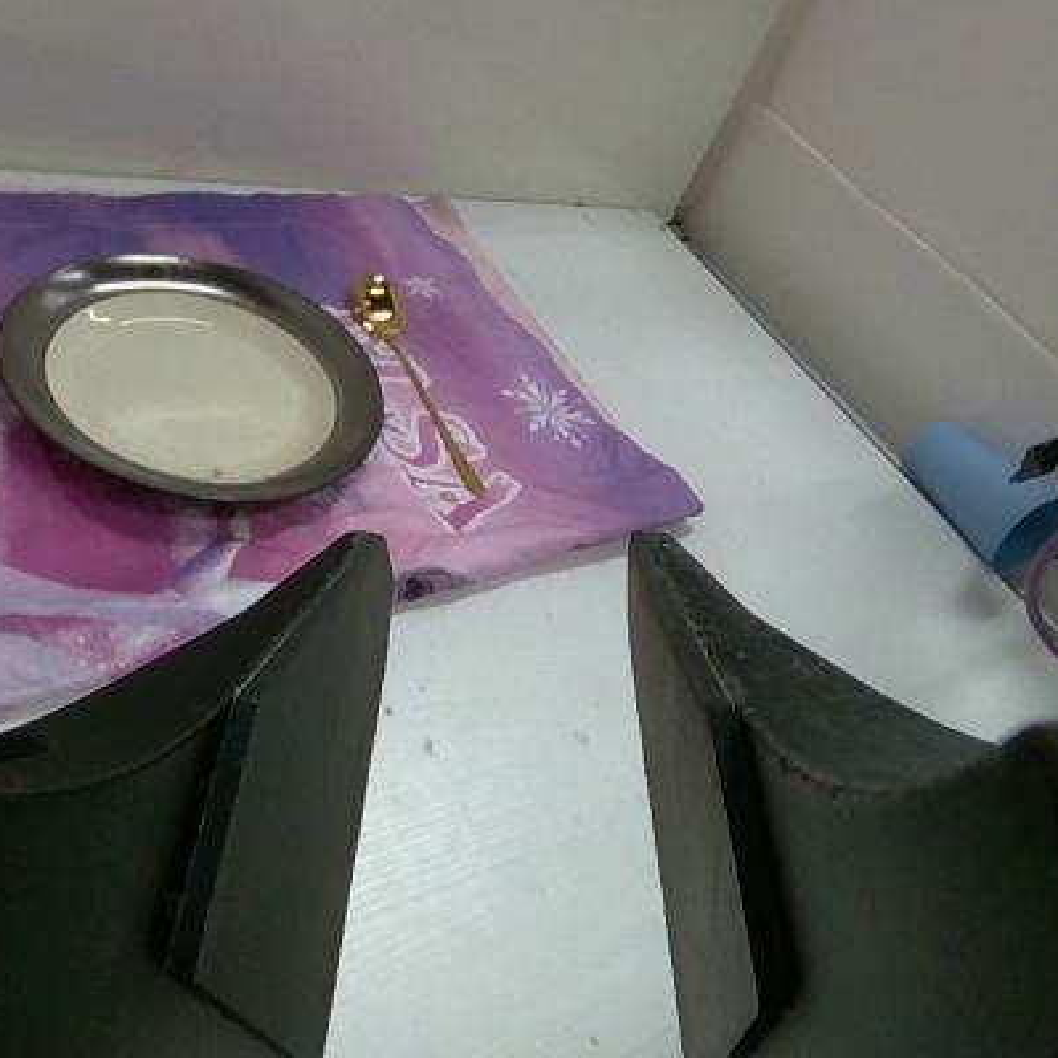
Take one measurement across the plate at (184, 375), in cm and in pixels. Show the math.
Actual size ~ 21.9 cm
Opposite edges: (2, 329), (380, 424)
Apparent size = sqrt((380 - 2)**2 + (424 - 329)**2) = 390 px
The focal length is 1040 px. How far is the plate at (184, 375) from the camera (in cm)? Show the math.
Distance from the camera = focal length * actual size / apparent size = 1040 * 21.9 / 390 = 58.4 cm
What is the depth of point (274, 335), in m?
0.687
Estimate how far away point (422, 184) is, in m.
0.943
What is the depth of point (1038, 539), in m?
0.844
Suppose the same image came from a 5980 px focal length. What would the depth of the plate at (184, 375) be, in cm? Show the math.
Distance from the camera = focal length * actual size / apparent size = 5980 * 21.9 / 390 = 335.8 cm
